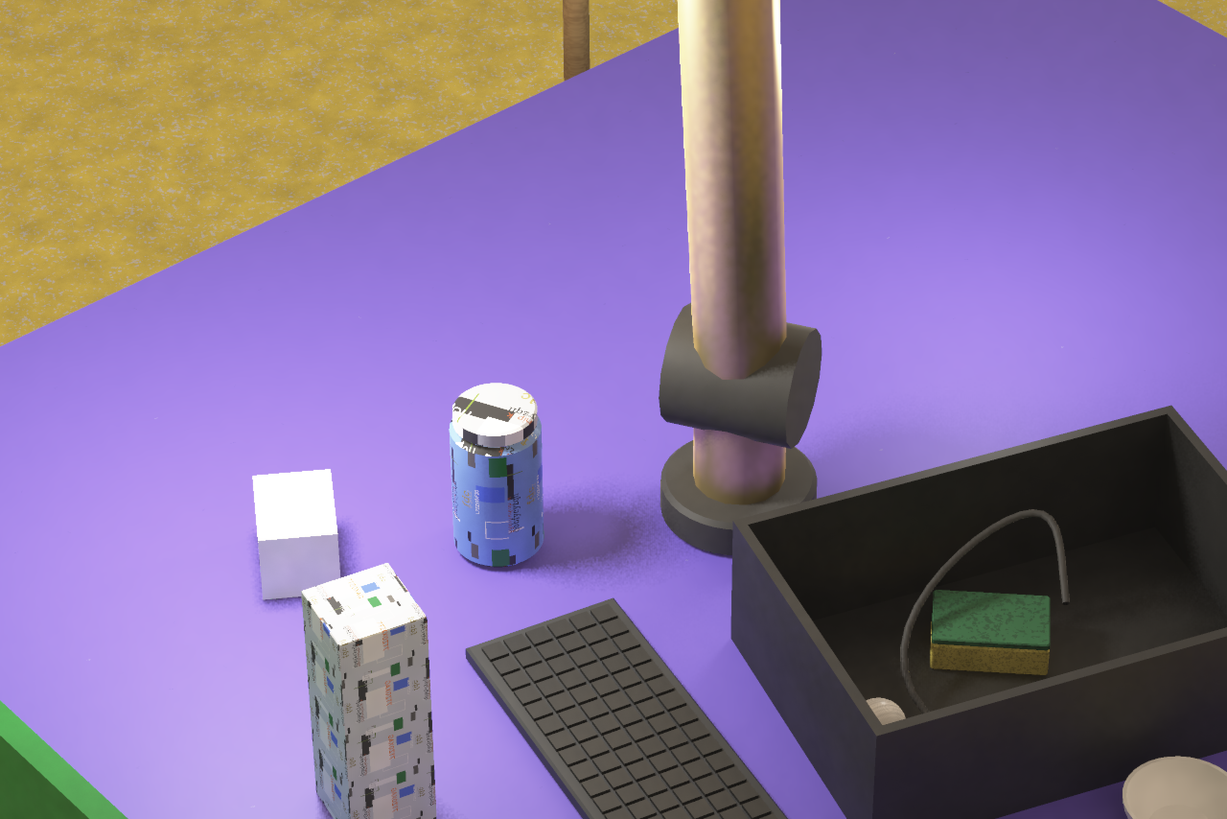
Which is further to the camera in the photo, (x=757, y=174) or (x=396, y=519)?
(x=396, y=519)

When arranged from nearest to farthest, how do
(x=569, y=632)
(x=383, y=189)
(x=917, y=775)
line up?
(x=917, y=775)
(x=569, y=632)
(x=383, y=189)

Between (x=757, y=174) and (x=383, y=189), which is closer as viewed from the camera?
(x=757, y=174)

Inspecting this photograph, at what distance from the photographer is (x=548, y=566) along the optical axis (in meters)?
3.019

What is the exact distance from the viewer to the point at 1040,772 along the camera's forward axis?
2778 mm

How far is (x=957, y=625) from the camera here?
290.6 cm

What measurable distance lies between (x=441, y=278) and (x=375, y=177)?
17.1 cm

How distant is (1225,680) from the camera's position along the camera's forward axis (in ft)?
9.176

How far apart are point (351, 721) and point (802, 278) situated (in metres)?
0.803

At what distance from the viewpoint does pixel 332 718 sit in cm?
271.5

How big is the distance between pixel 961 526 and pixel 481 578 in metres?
0.386

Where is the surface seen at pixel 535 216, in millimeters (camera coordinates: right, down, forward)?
(-71, -175, 3404)

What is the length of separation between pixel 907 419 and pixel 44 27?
2.264m

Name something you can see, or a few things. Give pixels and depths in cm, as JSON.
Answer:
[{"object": "sponge", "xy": [990, 632], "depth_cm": 290.0}]

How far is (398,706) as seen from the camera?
8.875 feet

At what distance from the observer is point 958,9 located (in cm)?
367.7

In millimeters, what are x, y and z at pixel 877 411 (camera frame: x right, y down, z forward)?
(224, 2, 3175)

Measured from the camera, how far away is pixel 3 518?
307.0 cm
